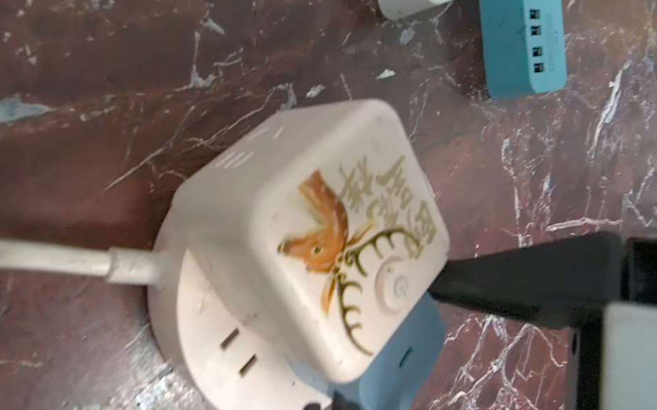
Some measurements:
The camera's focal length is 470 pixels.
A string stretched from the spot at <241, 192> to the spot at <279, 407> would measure 10.1 centimeters.
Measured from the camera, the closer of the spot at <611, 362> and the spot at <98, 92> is the spot at <611, 362>.
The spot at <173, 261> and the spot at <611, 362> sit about 13.0 centimeters from each other.
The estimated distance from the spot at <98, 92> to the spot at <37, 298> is 6.7 centimeters.
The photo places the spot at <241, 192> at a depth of 11.5 centimeters.
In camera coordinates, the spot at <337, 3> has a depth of 22.5 centimeters.
